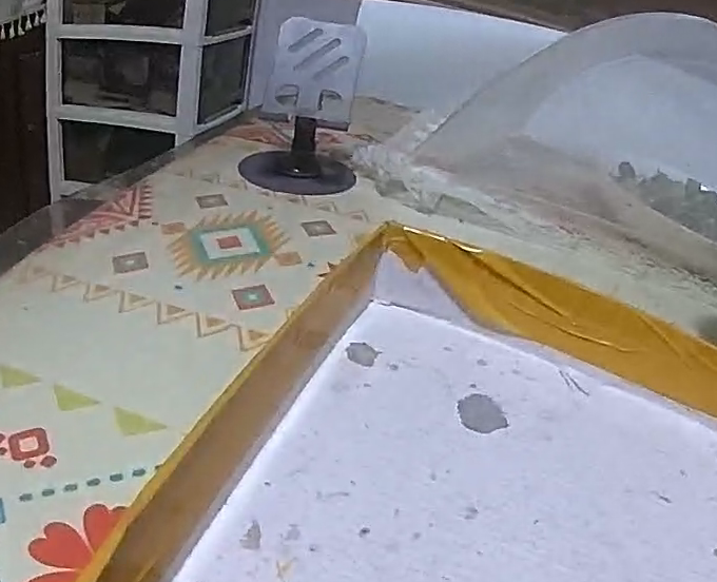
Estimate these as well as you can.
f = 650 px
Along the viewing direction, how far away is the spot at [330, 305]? 26.1 cm
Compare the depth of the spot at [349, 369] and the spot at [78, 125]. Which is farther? the spot at [78, 125]
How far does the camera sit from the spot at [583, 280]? 39.9 cm
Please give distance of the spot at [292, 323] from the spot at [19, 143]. 144.3 cm
